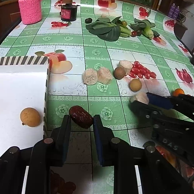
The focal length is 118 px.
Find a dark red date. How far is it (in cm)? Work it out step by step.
Position in the image: (81, 116)
Edge pixels: (70, 108), (91, 125)
Size in pixels = √((91 − 70)² + (125 − 108)²) = 27 px
Physical size ≈ 2.8 cm
Depth = focal length × physical size ÷ size in pixels = 118 × 2.8 ÷ 27 = 12.2 cm
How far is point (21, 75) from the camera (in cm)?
19.9
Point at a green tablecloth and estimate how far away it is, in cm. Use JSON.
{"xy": [68, 43], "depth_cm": 28.0}
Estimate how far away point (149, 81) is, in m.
0.23
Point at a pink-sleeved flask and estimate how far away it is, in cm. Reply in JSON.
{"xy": [29, 0], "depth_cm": 27.1}
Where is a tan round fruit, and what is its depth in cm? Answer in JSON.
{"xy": [30, 117], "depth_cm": 13.8}
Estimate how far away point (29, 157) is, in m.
0.07
